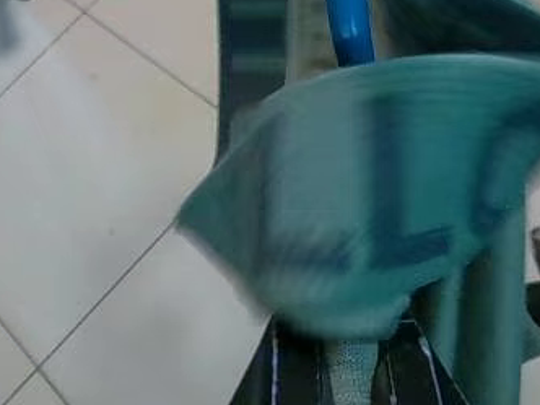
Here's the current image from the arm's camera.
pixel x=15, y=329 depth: 1.138 m
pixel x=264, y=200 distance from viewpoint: 0.079 m
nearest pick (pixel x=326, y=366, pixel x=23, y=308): Pixel x=326, y=366
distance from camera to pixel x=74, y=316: 1.119 m
